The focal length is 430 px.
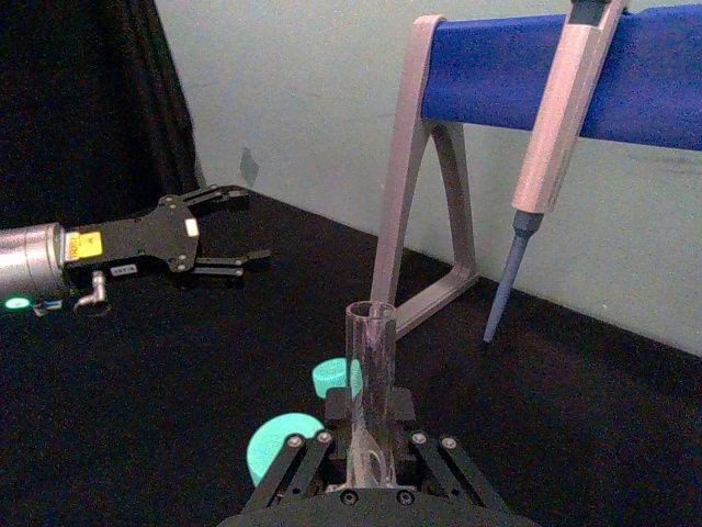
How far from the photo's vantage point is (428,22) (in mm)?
319

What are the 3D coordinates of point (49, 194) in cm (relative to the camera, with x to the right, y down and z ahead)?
(-56.9, -13.2, 81.6)

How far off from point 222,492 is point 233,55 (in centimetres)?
65.2

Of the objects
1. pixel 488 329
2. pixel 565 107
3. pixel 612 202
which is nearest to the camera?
pixel 565 107

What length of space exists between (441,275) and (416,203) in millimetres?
97

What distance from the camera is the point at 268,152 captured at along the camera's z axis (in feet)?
2.445

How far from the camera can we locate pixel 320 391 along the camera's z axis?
0.209 metres

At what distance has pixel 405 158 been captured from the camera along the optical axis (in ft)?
1.136

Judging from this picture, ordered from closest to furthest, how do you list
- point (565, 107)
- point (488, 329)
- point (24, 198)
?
point (565, 107) → point (488, 329) → point (24, 198)

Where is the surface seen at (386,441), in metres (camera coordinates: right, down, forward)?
(0.012, 0.058, 0.140)

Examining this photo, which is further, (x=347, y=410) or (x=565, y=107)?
(x=565, y=107)

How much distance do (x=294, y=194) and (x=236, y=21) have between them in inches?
10.97

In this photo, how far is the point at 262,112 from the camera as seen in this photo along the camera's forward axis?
2.322 ft

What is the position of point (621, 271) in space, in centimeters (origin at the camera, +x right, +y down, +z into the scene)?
(25.0, 0.7, 39.3)

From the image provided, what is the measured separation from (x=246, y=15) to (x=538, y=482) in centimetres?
68.1

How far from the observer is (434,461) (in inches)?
4.97

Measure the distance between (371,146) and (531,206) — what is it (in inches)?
13.49

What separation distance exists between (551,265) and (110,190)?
84.2 cm

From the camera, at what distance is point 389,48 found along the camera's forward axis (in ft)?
1.580

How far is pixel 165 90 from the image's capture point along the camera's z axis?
85.3 cm

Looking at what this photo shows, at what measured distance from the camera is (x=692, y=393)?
0.334 m

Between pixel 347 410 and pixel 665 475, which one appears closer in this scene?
pixel 347 410

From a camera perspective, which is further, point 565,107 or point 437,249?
point 437,249
